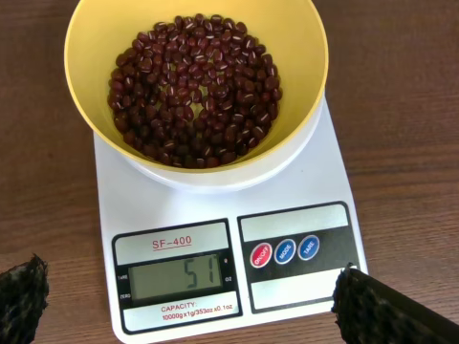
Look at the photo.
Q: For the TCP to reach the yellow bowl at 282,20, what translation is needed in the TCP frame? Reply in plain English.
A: To bring the fingertips to the yellow bowl at 282,20, the gripper must move 0.047m right, 0.073m up and 0.114m forward.
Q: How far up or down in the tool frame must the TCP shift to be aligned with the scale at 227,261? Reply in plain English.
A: For the arm to point straight at the scale at 227,261, its up/down shift in gripper coordinates is 0.053m down.
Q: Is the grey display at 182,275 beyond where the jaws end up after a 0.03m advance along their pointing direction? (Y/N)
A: Y
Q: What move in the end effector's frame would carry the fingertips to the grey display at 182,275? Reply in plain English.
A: Using the gripper's own axes, the move from the fingertips to the grey display at 182,275 is 0.008m left, 0.059m down and 0.063m forward.
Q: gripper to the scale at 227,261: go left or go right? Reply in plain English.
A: Compared with the jaws, the scale at 227,261 is off to the right.
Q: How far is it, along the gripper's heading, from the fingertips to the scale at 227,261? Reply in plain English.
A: In the pointing direction, the distance still to close between the jaws and the scale at 227,261 is 0.069m.
